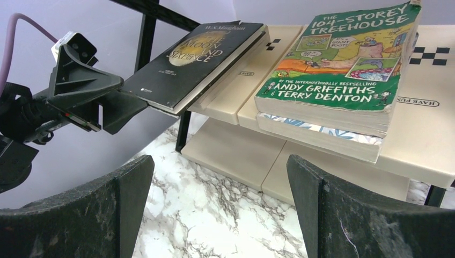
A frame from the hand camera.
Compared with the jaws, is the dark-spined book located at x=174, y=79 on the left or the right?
left

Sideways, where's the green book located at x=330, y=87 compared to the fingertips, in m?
right: 0.109 m

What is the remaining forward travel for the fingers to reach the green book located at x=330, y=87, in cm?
9.8 cm

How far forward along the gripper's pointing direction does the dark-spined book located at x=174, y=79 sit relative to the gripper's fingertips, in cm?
18.9 cm

